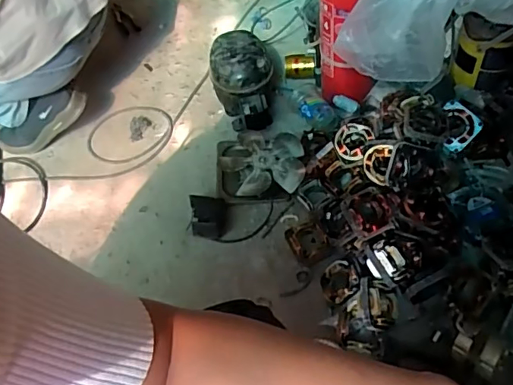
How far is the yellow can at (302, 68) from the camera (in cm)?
133.9
